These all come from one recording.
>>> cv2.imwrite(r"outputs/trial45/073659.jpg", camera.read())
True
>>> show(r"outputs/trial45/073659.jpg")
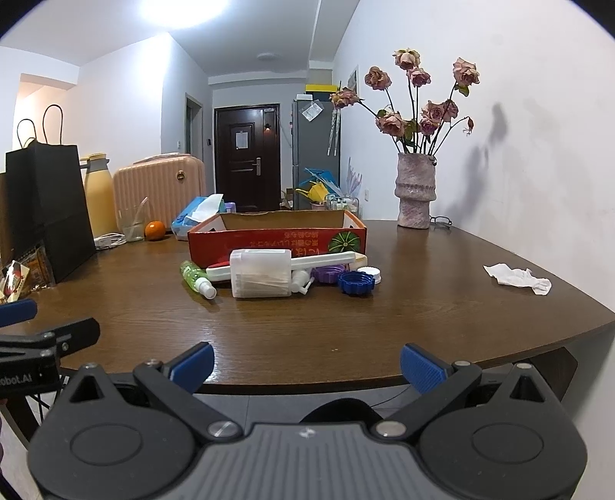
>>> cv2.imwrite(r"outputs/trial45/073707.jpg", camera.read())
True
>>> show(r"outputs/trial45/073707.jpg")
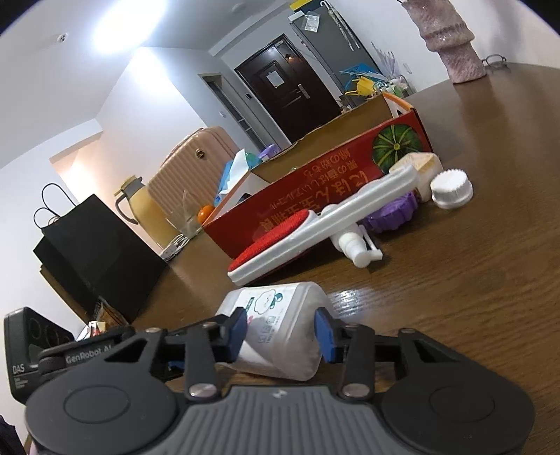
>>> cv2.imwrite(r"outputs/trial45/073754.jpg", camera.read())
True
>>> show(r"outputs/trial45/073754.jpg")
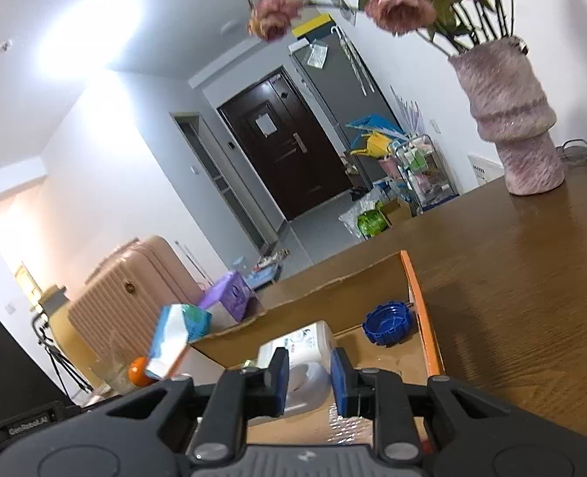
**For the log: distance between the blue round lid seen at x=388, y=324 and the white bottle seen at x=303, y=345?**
3.6 inches

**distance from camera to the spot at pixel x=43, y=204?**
117.5 inches

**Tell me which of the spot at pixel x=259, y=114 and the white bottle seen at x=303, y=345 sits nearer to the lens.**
the white bottle seen at x=303, y=345

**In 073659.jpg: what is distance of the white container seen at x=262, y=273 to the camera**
15.2 inches

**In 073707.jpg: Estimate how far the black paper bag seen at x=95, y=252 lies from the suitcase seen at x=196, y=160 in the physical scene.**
14.8 inches

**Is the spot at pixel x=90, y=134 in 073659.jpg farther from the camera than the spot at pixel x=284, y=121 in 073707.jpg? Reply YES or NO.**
NO

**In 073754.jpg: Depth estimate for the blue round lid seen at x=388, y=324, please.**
12.6 inches

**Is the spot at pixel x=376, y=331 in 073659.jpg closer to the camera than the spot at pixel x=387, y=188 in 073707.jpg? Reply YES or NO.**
NO

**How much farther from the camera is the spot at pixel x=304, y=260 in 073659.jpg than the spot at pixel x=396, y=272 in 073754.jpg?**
3.0 inches

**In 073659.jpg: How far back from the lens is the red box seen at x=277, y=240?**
19.9 inches

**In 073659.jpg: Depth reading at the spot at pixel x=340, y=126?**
118.7 inches

